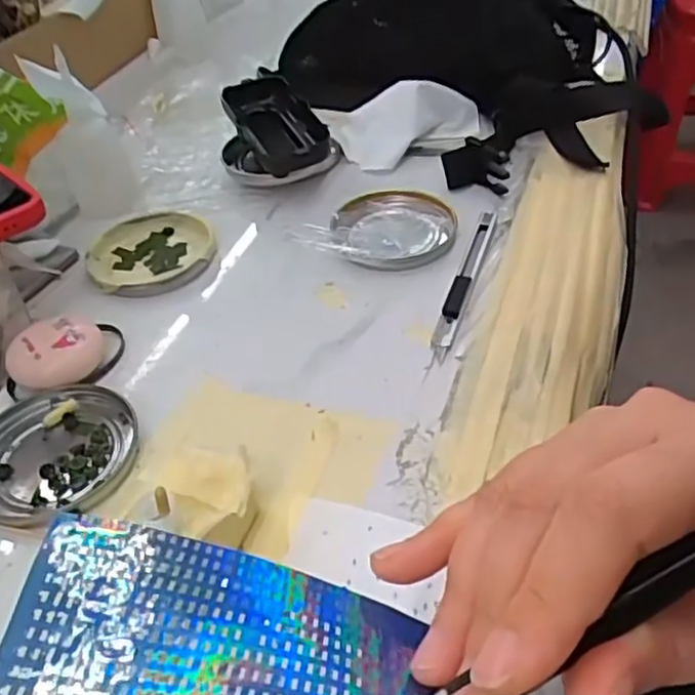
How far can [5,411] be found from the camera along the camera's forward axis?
350mm

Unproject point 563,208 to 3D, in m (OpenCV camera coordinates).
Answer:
(0.140, -0.090, 0.449)

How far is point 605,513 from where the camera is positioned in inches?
5.66

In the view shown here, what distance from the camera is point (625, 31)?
2.188ft

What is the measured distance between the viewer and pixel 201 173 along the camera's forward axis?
0.54 m

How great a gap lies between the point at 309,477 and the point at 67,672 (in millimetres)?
168

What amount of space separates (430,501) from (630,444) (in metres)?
0.14

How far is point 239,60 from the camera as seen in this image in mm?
651

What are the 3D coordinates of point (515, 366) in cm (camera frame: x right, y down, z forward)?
(8.4, 1.0, 34.8)

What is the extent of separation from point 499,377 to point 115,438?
191mm

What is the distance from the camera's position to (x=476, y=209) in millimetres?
477

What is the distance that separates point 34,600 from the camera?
6.23 inches

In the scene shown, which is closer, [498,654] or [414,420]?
[498,654]

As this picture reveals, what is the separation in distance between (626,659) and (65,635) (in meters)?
0.12

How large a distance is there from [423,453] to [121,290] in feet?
0.72

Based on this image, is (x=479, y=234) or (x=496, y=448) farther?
(x=479, y=234)

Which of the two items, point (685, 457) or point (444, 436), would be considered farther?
point (444, 436)

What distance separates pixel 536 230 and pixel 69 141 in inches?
12.45

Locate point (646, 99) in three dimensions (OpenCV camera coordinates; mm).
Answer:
(212, -176, 493)

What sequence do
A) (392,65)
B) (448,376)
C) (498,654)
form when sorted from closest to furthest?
(498,654)
(448,376)
(392,65)

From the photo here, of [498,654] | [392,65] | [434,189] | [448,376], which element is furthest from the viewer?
[392,65]

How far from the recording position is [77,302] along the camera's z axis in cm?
42.6

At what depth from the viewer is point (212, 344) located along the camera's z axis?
1.262ft
